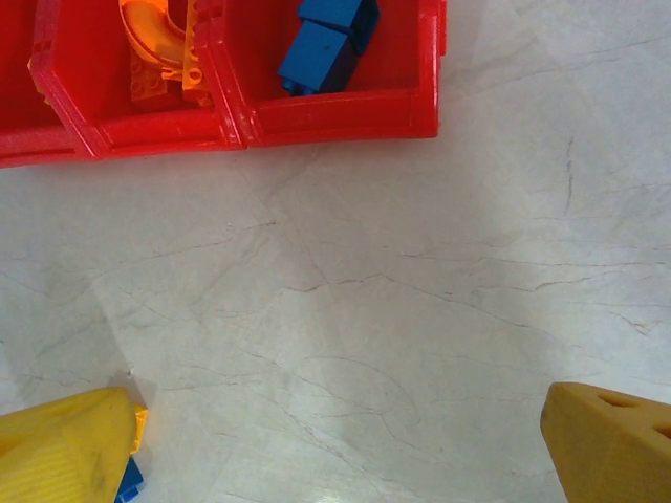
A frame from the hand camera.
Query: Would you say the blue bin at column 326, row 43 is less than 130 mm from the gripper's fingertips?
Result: No
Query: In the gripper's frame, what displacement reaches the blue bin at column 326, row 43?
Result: Left: 5 mm / up: 77 mm / forward: 213 mm
